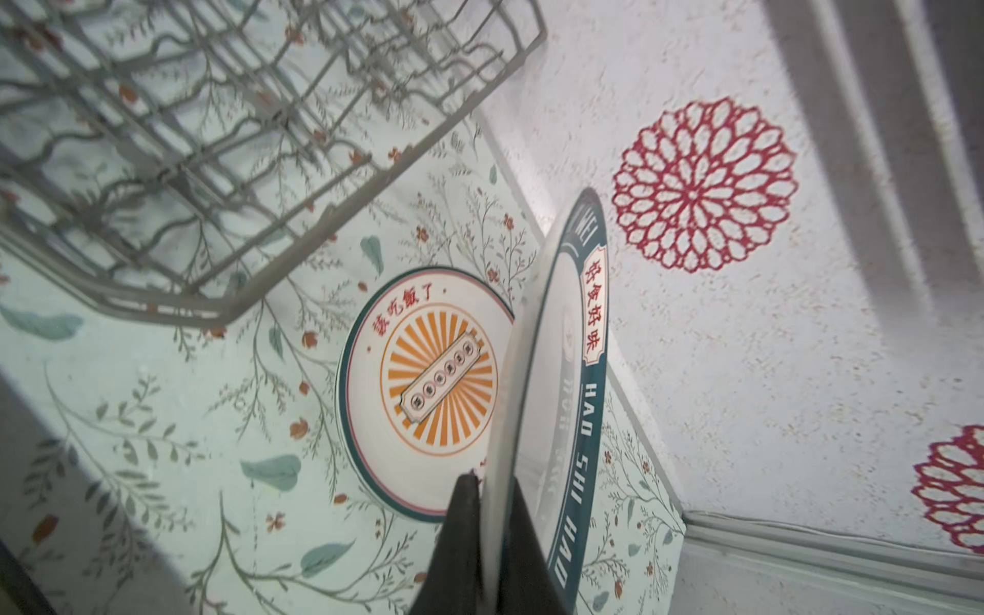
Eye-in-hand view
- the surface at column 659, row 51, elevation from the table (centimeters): 18.4
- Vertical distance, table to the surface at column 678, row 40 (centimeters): 20.1
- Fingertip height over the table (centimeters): 18.4
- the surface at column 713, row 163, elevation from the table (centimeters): 18.9
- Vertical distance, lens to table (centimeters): 26.5
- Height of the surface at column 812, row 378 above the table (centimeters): 19.8
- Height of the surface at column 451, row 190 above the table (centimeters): 0.0
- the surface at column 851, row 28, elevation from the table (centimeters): 30.0
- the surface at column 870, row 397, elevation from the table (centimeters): 23.6
